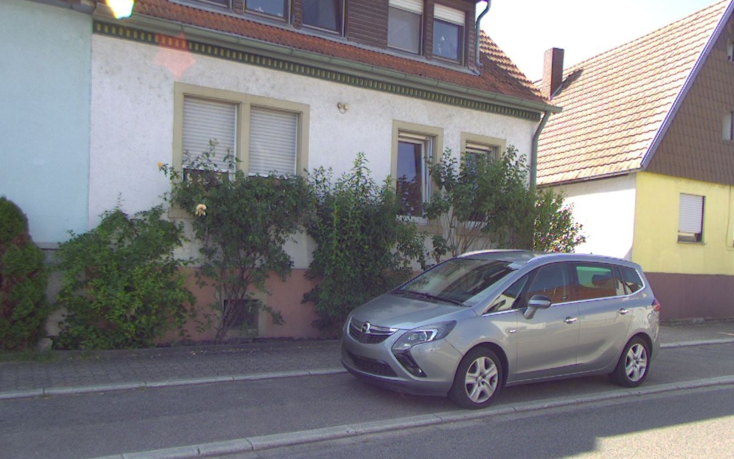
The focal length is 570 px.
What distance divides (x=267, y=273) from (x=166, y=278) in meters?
1.74

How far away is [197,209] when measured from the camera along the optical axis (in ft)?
24.8

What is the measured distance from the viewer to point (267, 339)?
8499 millimetres

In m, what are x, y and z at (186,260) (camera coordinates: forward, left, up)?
(8.58, 2.78, -0.45)

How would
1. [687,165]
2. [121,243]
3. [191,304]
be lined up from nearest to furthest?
[121,243], [191,304], [687,165]

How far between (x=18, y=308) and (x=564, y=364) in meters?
6.66

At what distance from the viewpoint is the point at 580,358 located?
7.08 metres

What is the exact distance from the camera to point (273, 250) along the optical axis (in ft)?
29.5

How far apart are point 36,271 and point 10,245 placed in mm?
475

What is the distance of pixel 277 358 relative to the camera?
7400 millimetres

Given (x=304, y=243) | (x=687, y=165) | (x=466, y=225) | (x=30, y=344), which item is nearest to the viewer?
(x=30, y=344)

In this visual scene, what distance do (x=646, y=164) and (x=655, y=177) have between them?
52cm

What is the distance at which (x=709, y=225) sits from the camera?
646 inches

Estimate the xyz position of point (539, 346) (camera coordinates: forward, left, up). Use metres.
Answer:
(6.55, -1.93, -1.28)

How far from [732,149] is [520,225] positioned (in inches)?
374

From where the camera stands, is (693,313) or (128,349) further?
(693,313)

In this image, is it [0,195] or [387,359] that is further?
[0,195]

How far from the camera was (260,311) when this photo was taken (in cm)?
920

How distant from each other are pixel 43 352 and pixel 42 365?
23.9 inches

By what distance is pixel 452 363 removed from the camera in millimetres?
5794

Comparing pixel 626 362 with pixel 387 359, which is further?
pixel 626 362

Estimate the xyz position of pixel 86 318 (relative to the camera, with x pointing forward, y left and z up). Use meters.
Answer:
(7.66, 3.93, -1.18)

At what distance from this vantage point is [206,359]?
23.1 ft
